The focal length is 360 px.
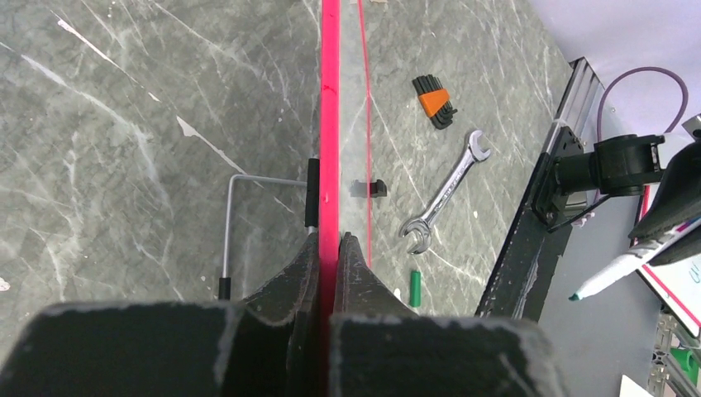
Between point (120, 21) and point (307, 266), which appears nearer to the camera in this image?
point (307, 266)

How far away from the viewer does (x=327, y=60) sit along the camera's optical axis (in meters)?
0.123

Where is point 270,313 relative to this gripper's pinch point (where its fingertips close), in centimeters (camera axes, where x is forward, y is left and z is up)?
(-7.8, 1.0, -0.5)

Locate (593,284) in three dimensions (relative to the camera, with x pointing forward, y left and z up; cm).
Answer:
(19.4, -13.4, -4.6)

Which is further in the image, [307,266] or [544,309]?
[544,309]

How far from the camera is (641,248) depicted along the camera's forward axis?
0.194 meters

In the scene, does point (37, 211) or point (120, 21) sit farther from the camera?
point (120, 21)

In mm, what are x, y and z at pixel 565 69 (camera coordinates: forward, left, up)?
(691, -421, 256)

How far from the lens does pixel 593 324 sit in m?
0.632

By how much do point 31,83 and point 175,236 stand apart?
0.157 meters

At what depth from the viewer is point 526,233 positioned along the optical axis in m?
0.562

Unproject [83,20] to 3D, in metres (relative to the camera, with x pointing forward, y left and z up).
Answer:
(0.293, 0.221, 0.150)

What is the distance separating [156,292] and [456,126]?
1.387 feet

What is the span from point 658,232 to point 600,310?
0.569 m

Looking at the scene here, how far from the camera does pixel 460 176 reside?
496 mm

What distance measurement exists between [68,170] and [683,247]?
1.356 feet

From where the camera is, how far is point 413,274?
0.437 metres

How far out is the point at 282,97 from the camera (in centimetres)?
37.7

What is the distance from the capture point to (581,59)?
730 mm

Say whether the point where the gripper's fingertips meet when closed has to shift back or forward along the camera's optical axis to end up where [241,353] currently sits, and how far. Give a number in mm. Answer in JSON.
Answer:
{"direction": "back", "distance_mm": 109}

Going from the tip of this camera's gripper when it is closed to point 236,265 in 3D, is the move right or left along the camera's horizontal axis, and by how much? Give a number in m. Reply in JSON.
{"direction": "left", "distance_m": 0.100}

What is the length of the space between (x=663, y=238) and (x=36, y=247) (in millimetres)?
411

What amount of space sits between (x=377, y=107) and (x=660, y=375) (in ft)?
2.720

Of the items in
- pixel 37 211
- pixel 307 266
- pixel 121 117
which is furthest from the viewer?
pixel 121 117

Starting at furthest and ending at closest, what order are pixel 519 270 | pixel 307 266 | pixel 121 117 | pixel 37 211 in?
pixel 519 270 → pixel 121 117 → pixel 37 211 → pixel 307 266

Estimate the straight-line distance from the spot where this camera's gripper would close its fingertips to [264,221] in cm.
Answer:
21.8

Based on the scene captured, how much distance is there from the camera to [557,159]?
2.006 ft
